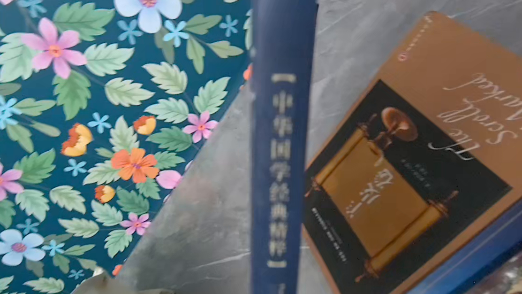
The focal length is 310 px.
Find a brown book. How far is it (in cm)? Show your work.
Location: (463, 124)
Edges: (374, 76), (489, 223)
Apparent size = √((489 − 374)² + (223 − 76)²) = 187 px
Real size ≈ 14.3 cm
Depth = focal length × real size ÷ apparent size = 310 × 14.3 ÷ 187 = 23.7 cm
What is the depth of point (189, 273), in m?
0.47
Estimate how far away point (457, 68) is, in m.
0.24
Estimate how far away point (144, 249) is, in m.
0.61
